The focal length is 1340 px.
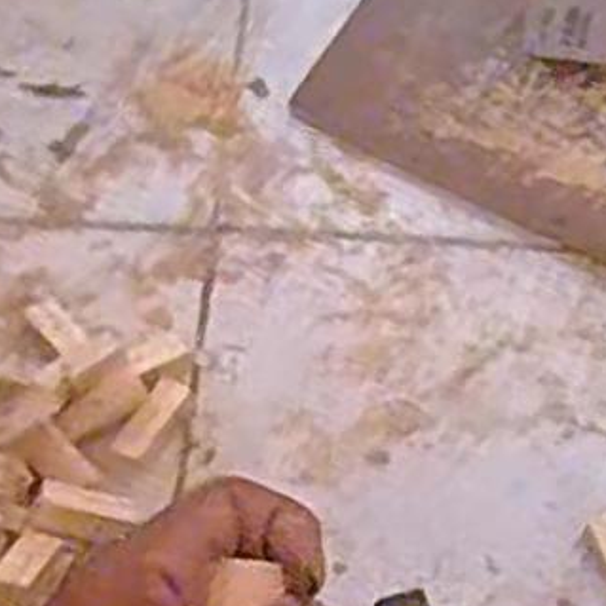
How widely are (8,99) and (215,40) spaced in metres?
0.140

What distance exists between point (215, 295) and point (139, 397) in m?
0.088

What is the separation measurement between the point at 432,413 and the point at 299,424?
0.078 metres

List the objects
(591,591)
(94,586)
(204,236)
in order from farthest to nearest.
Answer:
(204,236), (591,591), (94,586)

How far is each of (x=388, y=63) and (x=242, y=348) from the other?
217mm

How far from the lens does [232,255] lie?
0.837m

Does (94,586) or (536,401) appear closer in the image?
(94,586)

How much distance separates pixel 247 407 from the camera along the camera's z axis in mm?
784

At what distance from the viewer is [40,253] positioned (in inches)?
33.40

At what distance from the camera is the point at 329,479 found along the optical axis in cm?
76.1

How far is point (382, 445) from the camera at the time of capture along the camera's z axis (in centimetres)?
77.4

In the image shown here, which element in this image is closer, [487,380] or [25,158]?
[487,380]

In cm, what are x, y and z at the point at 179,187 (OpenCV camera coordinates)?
(-7.7, -7.3, 86.0)

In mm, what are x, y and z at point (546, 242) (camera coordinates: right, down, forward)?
(151, -38, 822)

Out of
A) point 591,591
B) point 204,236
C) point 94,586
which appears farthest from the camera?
point 204,236

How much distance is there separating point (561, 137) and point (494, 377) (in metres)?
0.166

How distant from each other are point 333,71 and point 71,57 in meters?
0.177

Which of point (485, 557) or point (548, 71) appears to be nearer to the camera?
point (485, 557)

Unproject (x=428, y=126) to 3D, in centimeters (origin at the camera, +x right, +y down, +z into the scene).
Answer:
(8.0, -11.3, 85.5)

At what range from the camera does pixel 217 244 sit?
0.842 meters

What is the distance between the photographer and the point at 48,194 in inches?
34.04

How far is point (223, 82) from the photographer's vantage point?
2.915 ft

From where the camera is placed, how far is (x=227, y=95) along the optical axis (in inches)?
34.84
